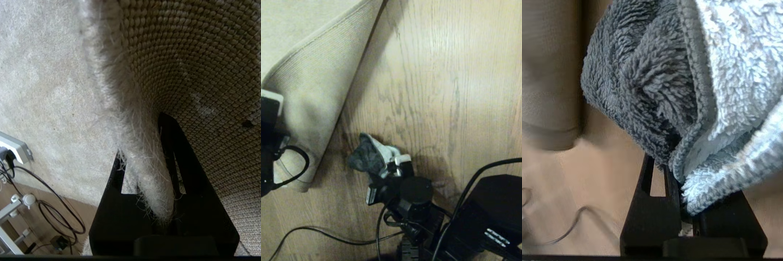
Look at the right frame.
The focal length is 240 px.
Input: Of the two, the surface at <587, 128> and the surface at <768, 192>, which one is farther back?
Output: the surface at <587, 128>
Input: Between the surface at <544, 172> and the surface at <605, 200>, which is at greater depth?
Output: the surface at <544, 172>
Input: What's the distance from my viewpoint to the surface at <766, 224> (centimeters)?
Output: 19.9 cm
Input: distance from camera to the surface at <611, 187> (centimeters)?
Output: 35.3 cm
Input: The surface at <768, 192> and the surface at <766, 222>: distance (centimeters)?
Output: 3.3 cm
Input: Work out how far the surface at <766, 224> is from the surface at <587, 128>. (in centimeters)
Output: 24.0 cm
